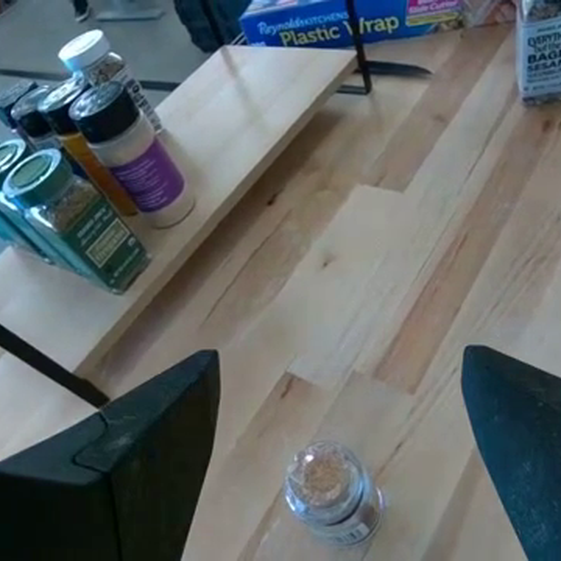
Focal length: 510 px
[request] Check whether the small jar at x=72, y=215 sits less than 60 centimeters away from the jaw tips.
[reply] Yep
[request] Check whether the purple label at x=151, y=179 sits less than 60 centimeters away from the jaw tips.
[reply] Yep
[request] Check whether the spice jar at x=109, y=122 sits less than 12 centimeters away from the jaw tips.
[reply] Nope
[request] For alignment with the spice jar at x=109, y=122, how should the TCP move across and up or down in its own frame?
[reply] 13.6 centimeters left, 4.2 centimeters up
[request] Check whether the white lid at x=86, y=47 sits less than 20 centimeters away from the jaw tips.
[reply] Nope
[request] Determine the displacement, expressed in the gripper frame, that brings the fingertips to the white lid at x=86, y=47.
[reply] 18.9 centimeters left, 10.1 centimeters up, 38.7 centimeters forward
